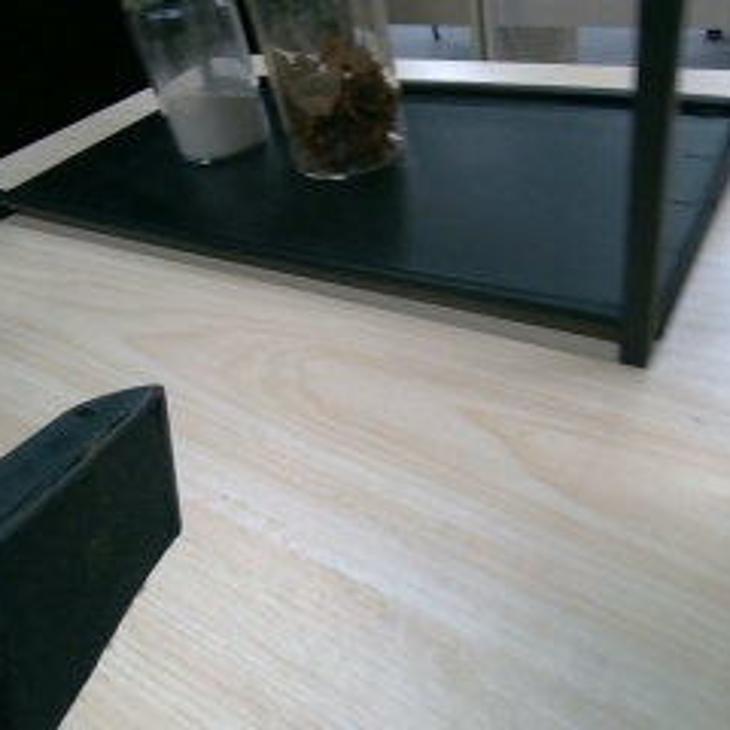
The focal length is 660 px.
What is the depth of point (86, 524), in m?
0.070
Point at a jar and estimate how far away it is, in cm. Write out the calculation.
Location: (323, 38)
Edges: (274, 94), (393, 70)
Span in the image = √((393 - 274)² + (94 - 70)²) = 121 px
Actual span ≈ 6.2 cm
Depth = focal length × actual span / span in the image = 660 × 6.2 / 121 = 33.8 cm
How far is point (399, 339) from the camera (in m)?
0.257
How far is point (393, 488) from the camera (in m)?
0.202
